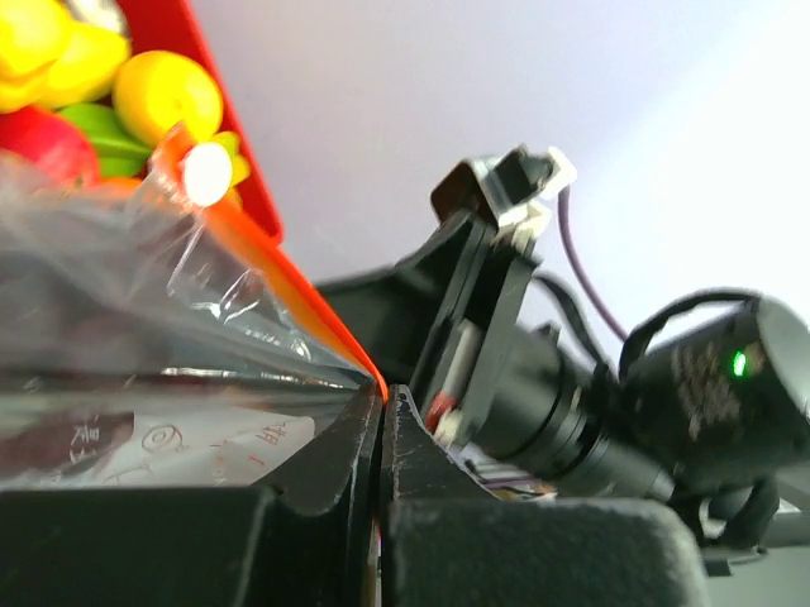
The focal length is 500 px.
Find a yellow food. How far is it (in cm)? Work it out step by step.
Position in the image: (161, 89)
Opposite edges: (113, 101), (220, 92)
Size in pixels = √((220 − 113)² + (101 − 92)²) = 107 px
Physical size ≈ 8.0 cm
Depth = focal length × physical size ÷ size in pixels = 500 × 8.0 ÷ 107 = 37.4 cm
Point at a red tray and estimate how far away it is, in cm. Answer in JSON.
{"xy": [161, 24], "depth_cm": 45.6}
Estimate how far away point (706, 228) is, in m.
0.612
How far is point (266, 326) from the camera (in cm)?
16.6
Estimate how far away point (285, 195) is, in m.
0.645
